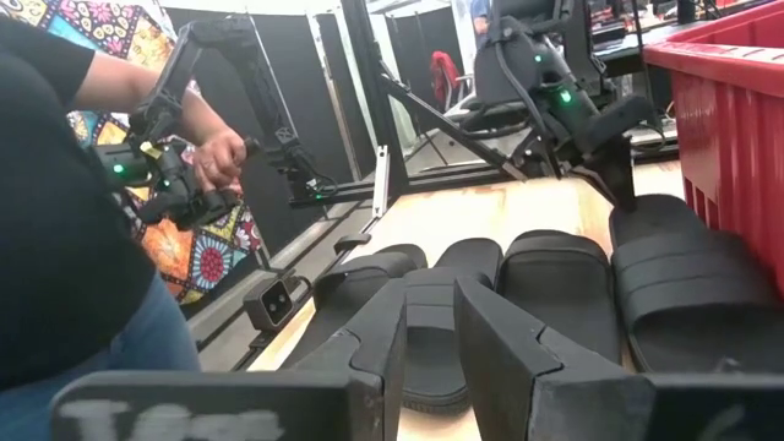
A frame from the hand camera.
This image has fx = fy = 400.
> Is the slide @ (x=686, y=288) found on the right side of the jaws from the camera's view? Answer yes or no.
Yes.
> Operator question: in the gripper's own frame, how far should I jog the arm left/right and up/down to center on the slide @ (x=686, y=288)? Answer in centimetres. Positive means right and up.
20.6, -9.3
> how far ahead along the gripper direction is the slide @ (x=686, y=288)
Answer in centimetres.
16.0
